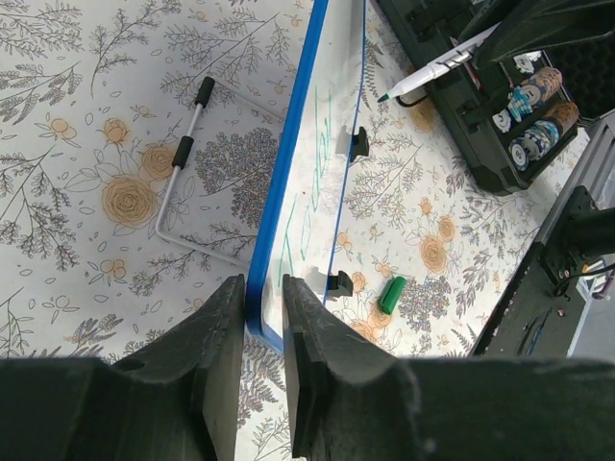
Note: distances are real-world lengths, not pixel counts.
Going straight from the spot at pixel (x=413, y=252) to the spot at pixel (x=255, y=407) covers 0.237 m.
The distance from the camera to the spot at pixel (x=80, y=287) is 0.266 m.
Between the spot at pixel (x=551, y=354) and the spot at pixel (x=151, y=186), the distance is 0.529 m.
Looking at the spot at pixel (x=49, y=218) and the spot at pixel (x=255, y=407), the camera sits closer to the spot at pixel (x=49, y=218).
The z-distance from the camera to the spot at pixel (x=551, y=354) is 0.550 m.
